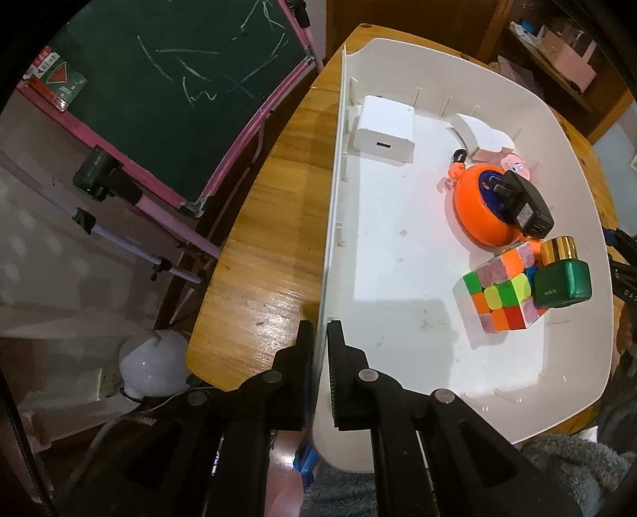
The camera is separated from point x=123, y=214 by 469 millimeters.
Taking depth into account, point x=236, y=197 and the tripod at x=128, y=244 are 637 millimeters apart.
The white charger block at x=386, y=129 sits 182 millimeters from the camera.
